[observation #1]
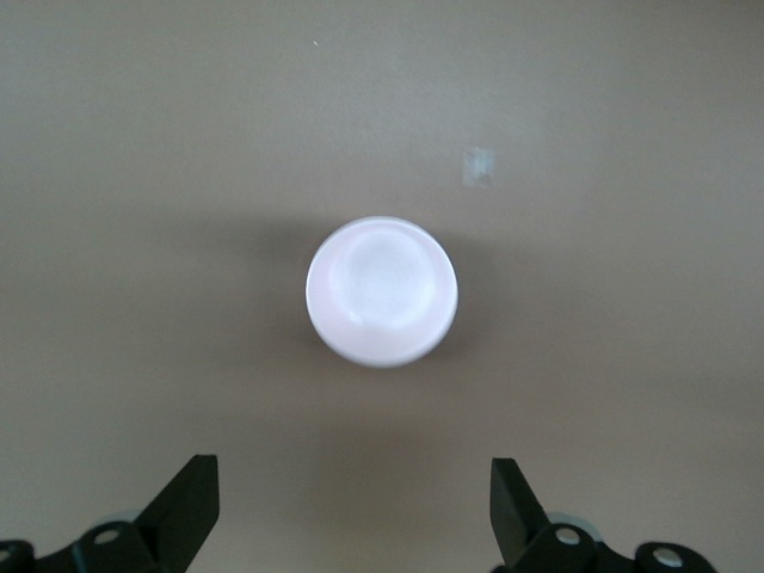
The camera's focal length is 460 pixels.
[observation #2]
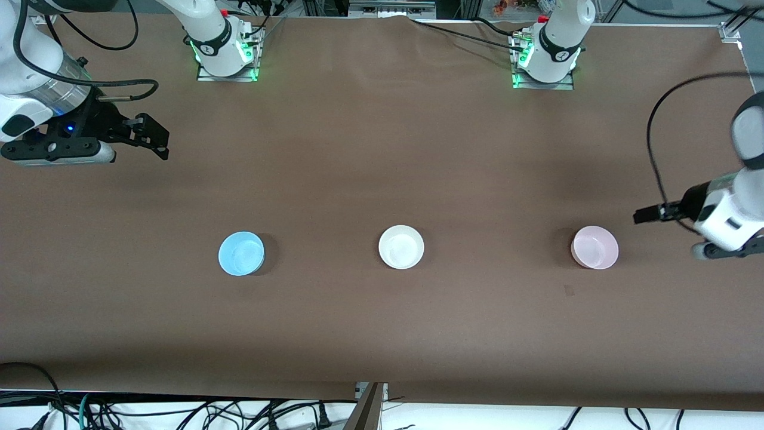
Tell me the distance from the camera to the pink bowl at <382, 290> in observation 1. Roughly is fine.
I'd estimate 40cm.
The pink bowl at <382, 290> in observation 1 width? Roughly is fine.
Somewhere near 13cm.
